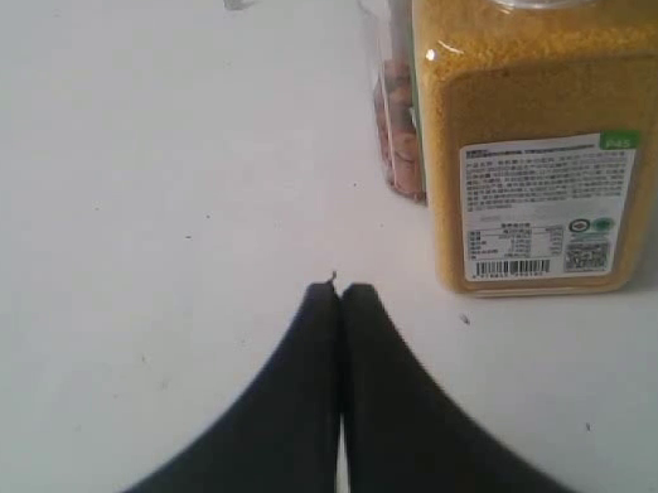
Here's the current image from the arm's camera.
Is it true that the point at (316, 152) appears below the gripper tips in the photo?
no
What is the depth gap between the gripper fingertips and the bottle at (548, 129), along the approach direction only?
9.0 cm
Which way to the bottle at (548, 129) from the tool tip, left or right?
right
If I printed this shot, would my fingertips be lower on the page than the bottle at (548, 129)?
yes
